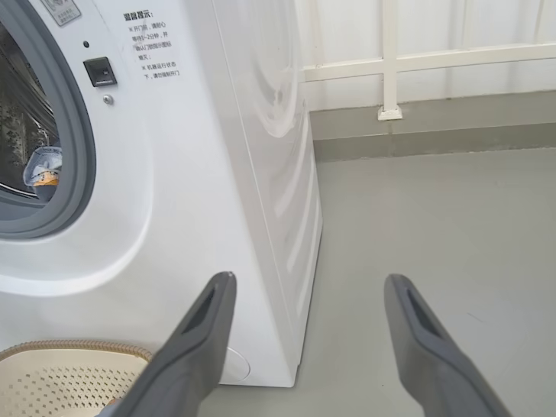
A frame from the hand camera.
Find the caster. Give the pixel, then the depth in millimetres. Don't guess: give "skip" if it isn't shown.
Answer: skip
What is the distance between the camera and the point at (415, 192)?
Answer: Around 902mm
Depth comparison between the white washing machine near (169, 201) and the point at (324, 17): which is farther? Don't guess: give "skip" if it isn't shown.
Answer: The point at (324, 17)
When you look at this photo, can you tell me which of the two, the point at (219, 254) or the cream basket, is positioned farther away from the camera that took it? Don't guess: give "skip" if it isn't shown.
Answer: The cream basket
